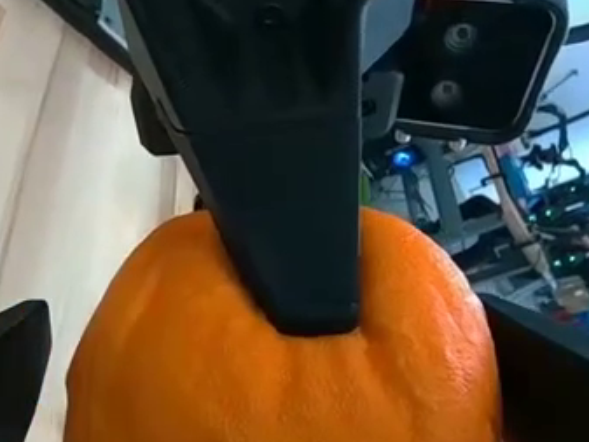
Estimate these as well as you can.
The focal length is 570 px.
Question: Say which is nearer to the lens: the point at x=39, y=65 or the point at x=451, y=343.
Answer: The point at x=451, y=343

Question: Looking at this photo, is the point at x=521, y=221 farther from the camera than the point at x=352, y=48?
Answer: Yes

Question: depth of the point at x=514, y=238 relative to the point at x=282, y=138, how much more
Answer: About 341.6 cm

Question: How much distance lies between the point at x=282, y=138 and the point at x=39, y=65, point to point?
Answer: About 45.1 cm

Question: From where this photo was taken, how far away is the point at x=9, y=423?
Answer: About 8.4 cm

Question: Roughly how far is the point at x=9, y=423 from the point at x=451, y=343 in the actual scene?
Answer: About 6.8 cm

